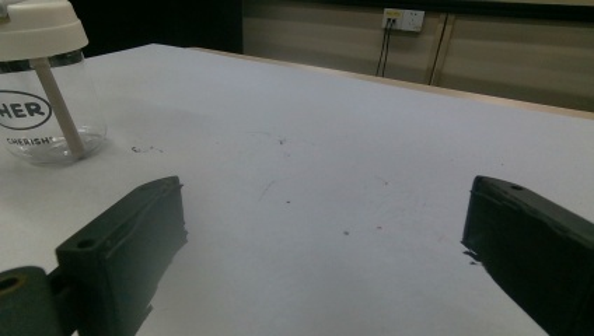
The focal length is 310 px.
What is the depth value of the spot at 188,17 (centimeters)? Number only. 111.0
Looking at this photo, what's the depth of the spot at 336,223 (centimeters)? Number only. 19.6
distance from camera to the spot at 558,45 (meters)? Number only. 1.176
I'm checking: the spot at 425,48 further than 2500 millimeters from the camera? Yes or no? no
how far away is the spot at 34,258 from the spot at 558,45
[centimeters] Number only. 162.6
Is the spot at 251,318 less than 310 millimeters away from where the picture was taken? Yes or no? yes
